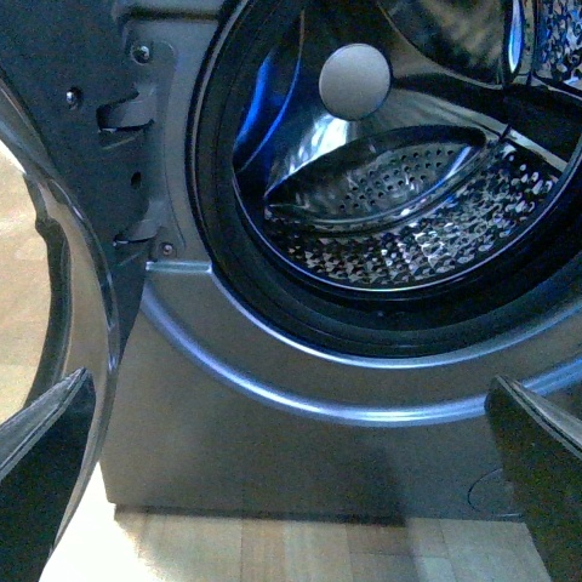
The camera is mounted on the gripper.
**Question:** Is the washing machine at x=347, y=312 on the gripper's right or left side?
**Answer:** right

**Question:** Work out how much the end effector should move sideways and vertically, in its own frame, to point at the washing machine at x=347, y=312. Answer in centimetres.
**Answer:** right: 10 cm; down: 20 cm

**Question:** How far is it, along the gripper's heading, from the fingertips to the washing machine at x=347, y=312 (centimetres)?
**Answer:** 35 cm

